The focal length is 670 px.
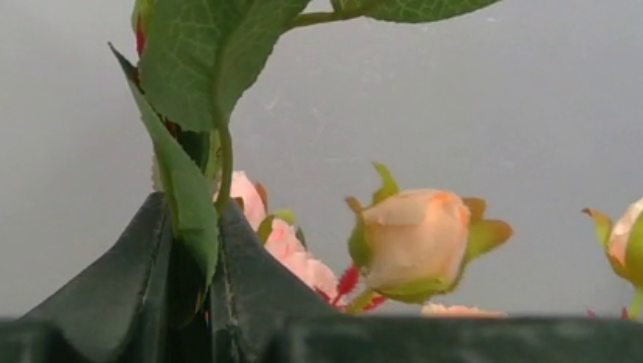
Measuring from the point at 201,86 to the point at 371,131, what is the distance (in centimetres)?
54.6

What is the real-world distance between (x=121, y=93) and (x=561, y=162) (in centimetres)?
41.9

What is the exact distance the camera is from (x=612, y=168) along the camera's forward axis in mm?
689

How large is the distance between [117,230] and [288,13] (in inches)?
23.56

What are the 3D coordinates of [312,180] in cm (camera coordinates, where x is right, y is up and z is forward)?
(-1.1, 0.2, 66.4)

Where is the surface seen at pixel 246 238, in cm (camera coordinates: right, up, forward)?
(-1.3, -0.9, 11.3)

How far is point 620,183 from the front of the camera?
27.42 inches

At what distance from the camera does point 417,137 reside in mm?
656

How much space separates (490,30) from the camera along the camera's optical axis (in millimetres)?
621

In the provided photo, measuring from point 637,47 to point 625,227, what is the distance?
0.450 meters

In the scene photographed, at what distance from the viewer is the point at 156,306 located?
0.091m

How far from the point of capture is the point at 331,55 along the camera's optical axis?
2.014 feet

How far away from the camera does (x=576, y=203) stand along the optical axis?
27.63 inches

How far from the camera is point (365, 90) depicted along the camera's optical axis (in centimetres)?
63.1

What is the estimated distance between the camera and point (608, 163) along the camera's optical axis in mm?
687

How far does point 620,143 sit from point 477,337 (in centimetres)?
69.6

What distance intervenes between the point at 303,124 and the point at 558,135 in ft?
0.776

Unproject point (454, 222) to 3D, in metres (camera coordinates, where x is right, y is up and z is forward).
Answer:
(0.033, -0.010, 0.181)
